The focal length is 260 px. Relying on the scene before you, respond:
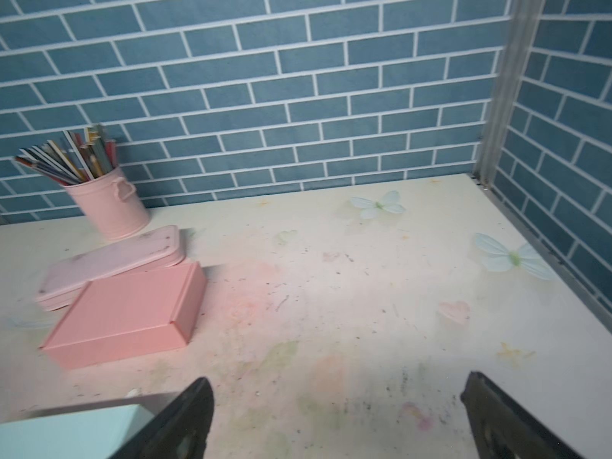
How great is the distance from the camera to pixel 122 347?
0.34m

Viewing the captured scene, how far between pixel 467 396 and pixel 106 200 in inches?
24.82

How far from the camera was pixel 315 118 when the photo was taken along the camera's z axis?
1.815 ft

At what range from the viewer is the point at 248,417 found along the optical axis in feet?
0.87

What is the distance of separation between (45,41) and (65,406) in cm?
55.9

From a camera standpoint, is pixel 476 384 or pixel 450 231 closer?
pixel 476 384

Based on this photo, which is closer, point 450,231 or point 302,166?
point 450,231

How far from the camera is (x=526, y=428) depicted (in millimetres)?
59

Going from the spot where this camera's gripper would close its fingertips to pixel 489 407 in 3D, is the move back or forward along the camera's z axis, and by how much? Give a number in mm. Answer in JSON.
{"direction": "back", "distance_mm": 21}

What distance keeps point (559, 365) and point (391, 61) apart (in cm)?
50.4

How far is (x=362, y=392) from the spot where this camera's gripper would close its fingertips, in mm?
204

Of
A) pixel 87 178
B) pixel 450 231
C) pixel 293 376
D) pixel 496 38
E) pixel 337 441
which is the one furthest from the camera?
pixel 87 178

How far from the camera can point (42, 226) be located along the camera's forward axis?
67.4cm

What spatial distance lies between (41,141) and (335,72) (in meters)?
0.64

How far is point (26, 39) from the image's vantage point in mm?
521

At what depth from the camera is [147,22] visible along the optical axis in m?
0.49

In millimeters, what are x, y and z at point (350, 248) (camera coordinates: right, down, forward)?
(78, 32, 430)

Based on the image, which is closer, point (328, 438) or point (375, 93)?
point (328, 438)

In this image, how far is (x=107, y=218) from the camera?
0.55m

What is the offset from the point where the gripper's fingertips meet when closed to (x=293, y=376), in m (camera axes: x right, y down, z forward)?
(-0.022, 0.099, 0.195)

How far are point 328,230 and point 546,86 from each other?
426 mm

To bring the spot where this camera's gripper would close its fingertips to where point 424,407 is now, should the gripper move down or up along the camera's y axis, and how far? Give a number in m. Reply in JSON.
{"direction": "down", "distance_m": 0.110}

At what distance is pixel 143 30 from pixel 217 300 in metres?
0.45

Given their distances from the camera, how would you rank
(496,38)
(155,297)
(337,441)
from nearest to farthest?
1. (337,441)
2. (155,297)
3. (496,38)

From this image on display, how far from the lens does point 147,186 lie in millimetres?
675

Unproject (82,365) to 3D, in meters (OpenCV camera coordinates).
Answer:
(-0.273, 0.158, 0.348)

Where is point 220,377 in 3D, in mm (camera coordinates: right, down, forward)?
(-95, 159, 303)
